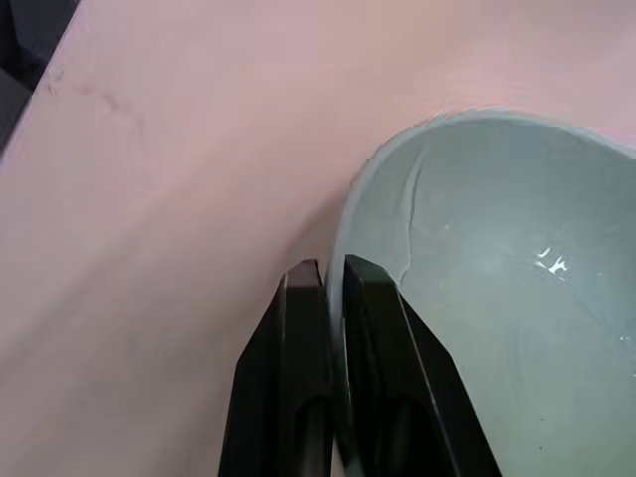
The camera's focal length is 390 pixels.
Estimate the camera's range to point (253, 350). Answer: 0.066 m
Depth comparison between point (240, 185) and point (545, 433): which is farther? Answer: point (240, 185)
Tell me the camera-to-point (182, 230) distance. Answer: 0.144 m
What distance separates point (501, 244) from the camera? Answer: 0.132 m
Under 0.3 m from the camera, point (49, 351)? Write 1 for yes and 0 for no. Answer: 1
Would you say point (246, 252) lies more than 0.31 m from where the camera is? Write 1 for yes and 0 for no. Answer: 0
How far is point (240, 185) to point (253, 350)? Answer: 0.098 m
